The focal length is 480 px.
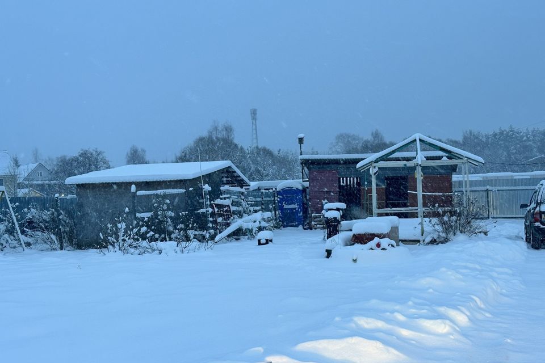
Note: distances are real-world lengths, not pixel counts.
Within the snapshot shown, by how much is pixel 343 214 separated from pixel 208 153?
27.7m

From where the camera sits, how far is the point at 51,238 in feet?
49.6

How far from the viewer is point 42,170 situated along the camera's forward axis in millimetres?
72438

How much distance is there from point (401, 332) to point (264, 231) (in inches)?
364

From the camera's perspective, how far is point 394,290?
254 inches

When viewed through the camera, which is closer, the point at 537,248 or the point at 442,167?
the point at 537,248

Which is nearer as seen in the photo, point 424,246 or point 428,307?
point 428,307

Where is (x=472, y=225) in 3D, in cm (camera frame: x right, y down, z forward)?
(537, 118, 1284)

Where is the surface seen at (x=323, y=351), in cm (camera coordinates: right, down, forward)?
(41, 137, 385)

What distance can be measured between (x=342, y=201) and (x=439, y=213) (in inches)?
365

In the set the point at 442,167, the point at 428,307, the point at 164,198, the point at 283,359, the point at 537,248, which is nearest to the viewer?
the point at 283,359

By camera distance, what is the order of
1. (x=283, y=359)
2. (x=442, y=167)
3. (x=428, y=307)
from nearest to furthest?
(x=283, y=359)
(x=428, y=307)
(x=442, y=167)

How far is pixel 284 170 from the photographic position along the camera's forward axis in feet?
203

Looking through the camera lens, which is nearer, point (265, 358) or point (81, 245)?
point (265, 358)

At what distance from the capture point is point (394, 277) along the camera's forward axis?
762cm

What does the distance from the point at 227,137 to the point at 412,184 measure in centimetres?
3594

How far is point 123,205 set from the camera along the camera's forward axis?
15.3m

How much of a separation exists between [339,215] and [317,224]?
25.9 ft

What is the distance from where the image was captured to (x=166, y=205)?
14734 mm

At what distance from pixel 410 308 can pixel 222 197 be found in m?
12.5

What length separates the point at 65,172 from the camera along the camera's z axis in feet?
165

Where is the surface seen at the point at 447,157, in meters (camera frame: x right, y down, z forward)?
(6.17, -0.85, 16.86)

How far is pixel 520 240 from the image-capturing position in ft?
45.1
